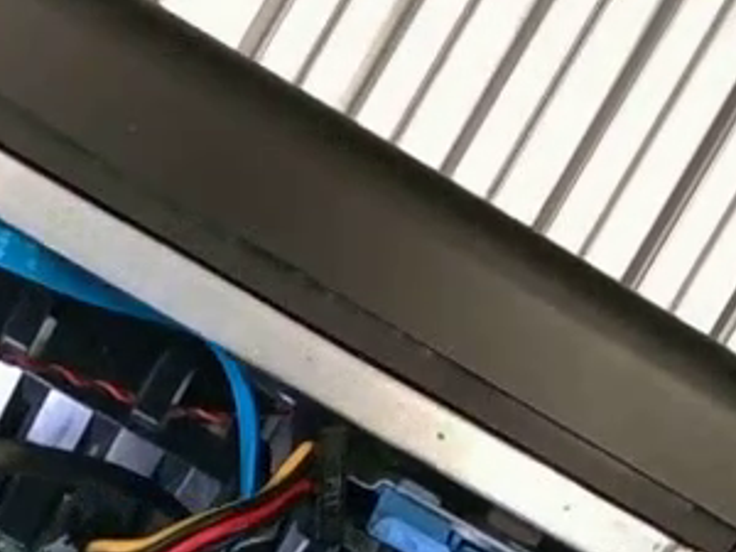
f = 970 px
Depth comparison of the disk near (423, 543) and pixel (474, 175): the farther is pixel (474, 175).
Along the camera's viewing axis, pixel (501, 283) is 18.3 centimetres out.
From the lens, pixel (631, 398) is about 18.6 centimetres away.
